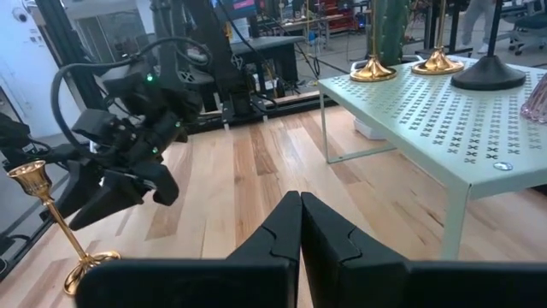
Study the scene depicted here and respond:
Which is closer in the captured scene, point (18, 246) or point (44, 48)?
point (18, 246)

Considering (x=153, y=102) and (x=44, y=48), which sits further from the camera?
(x=44, y=48)

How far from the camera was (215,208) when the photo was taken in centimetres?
44.3

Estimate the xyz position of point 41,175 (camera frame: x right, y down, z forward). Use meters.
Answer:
(-0.241, 0.020, 0.287)

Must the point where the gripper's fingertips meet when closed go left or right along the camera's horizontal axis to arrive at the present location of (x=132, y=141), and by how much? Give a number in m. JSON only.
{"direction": "left", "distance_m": 0.195}

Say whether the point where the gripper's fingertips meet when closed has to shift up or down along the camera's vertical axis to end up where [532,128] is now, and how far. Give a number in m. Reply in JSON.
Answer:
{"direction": "up", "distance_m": 0.039}

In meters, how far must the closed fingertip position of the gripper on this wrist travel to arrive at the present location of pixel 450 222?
0.13

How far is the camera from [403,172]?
448mm

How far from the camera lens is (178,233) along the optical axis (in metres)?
0.40

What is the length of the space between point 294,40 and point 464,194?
119.6 cm

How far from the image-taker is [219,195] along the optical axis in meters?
0.47

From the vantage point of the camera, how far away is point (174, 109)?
43.8 cm

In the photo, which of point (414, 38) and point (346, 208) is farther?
point (414, 38)

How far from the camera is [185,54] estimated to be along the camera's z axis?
1.508 ft

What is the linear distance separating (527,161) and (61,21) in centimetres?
80.8

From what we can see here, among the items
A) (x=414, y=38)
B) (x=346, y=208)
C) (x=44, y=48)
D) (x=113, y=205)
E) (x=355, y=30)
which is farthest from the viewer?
(x=355, y=30)

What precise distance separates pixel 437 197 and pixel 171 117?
402 mm

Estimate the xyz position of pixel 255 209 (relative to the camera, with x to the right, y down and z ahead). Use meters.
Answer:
(-0.029, 0.080, 0.425)

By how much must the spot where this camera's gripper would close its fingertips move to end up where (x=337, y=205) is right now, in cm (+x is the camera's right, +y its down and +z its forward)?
(8.0, 5.2, 29.2)

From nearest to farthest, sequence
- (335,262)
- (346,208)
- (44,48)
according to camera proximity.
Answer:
(335,262) < (346,208) < (44,48)

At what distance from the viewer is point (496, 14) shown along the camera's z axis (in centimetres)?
29.3

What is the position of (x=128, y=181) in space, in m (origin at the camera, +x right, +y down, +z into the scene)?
(-0.177, 0.031, 0.340)

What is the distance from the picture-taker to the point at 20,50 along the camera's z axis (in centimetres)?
307.9

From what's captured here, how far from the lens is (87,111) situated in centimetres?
34.3

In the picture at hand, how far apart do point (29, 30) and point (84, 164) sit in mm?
3926

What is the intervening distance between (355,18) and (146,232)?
17.499ft

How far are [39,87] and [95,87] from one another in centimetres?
352.0
